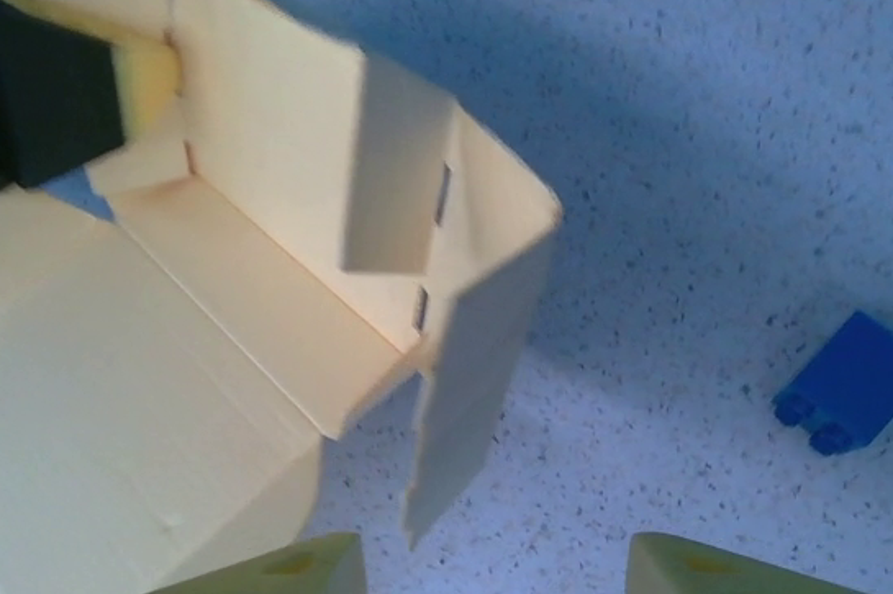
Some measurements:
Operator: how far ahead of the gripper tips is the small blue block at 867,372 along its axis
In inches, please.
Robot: 4.9 inches or so.
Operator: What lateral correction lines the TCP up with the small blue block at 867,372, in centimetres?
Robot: 13.2 centimetres to the right, approximately.
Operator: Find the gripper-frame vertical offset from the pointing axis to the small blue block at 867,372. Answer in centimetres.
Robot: Shift 4.1 centimetres down.
